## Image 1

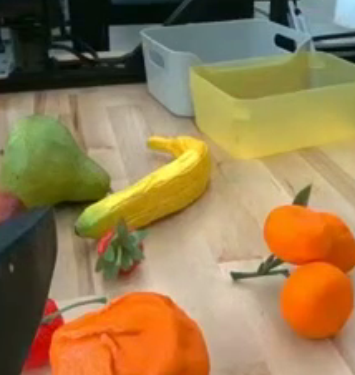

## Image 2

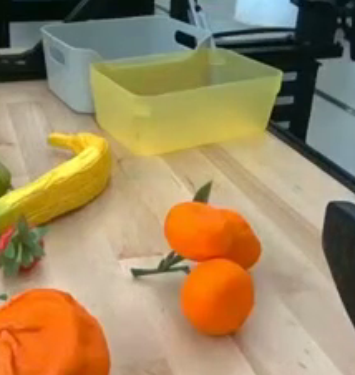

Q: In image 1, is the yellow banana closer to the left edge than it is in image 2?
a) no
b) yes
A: a)
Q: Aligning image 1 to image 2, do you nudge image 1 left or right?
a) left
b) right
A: a)
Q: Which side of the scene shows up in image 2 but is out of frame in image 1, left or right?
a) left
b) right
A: b)
